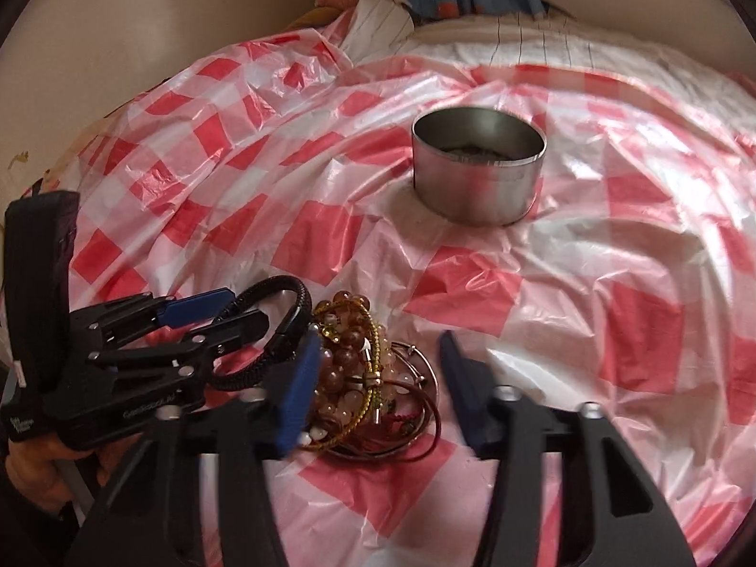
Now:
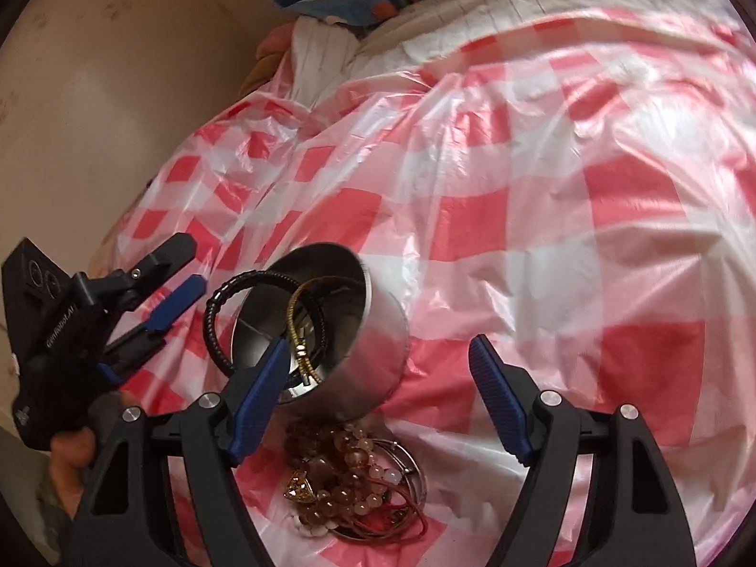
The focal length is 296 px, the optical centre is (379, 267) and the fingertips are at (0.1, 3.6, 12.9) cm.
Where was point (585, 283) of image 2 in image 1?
[599, 252]
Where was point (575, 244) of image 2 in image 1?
[592, 225]
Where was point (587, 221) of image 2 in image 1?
[604, 211]
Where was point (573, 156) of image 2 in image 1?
[597, 170]
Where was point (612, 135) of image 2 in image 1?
[631, 163]
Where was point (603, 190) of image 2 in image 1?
[619, 196]
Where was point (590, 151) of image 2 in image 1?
[611, 170]
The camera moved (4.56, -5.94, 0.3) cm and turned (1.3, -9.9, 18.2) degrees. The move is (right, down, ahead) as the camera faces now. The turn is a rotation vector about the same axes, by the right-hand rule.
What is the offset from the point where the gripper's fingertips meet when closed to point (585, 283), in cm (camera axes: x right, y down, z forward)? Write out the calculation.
Same point in image 1: (599, 252)
Lens distortion: too large to triangulate
Depth ≈ 11.6 cm
Right of the camera ≈ 9.9 cm
Down from the camera ≈ 0.8 cm
Offset = (right, down, depth) - fingertips = (9.9, 0.8, 11.6) - (0.1, 3.6, 12.9) = (9.8, -2.8, -1.3) cm
Between the fingers? no
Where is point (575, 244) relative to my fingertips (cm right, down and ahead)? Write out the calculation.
Same point in image 1: (592, 225)
Lens distortion: too large to triangulate
Depth ≈ 13.0 cm
Right of the camera ≈ 10.3 cm
Down from the camera ≈ -1.2 cm
Offset = (right, down, depth) - fingertips = (10.3, -1.2, 13.0) - (0.1, 3.6, 12.9) = (10.2, -4.8, 0.1) cm
Between the fingers? no
